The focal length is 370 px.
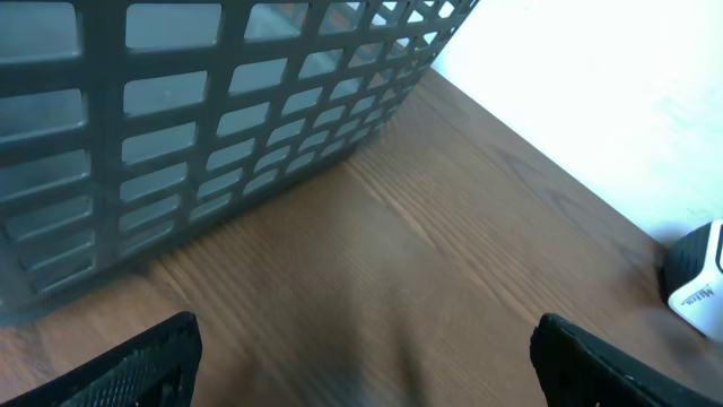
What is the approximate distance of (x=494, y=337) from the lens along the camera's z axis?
0.975 ft

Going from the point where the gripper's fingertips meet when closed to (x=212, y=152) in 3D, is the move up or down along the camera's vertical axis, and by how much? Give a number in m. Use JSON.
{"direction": "up", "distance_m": 0.056}

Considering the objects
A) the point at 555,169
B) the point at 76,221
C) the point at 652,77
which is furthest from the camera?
the point at 555,169

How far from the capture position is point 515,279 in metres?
0.354

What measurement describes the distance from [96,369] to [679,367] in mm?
508

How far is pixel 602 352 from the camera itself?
0.233 feet

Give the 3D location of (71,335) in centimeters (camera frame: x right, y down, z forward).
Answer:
(-14.7, 6.6, 18.2)

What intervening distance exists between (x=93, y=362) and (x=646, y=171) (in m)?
0.645

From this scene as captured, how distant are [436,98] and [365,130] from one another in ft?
0.885

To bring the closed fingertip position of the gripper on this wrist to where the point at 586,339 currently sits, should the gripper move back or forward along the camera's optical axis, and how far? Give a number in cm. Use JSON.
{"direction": "back", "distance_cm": 1.9}

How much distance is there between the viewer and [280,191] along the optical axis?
0.298 meters

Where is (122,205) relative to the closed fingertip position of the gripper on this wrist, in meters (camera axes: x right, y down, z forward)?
(-0.093, -0.033, 0.045)

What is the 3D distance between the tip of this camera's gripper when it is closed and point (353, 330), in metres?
0.163

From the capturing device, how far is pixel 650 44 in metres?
0.454

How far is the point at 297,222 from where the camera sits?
287 millimetres

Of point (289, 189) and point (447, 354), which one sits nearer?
point (447, 354)

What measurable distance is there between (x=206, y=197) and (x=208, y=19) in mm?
247

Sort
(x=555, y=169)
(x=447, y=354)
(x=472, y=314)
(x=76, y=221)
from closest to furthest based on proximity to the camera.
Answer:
(x=76, y=221)
(x=447, y=354)
(x=472, y=314)
(x=555, y=169)

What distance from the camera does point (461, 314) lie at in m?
0.298

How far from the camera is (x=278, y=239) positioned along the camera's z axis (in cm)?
27.0

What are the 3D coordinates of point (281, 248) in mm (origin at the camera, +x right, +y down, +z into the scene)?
(-60, 32, 266)

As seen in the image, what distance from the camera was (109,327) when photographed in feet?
0.625

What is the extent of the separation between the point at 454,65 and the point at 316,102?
468mm

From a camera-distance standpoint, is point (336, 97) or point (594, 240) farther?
point (594, 240)

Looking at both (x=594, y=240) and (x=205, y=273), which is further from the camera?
(x=594, y=240)

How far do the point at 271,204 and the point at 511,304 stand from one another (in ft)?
0.748

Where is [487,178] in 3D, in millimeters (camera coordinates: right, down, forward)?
(152, -32, 454)
